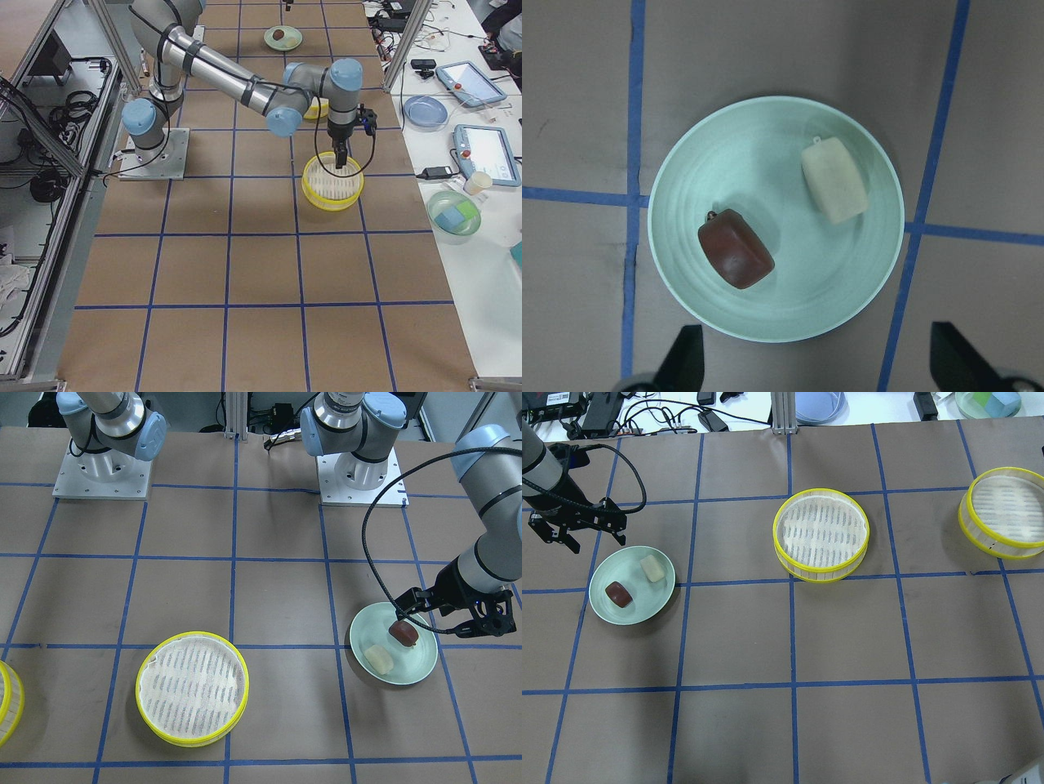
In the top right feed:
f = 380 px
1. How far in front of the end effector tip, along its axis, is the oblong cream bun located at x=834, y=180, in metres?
0.127
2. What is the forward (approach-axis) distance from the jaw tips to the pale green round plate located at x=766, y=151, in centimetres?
15.2
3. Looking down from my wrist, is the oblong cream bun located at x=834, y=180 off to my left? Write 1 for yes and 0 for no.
0
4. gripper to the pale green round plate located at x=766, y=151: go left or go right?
left
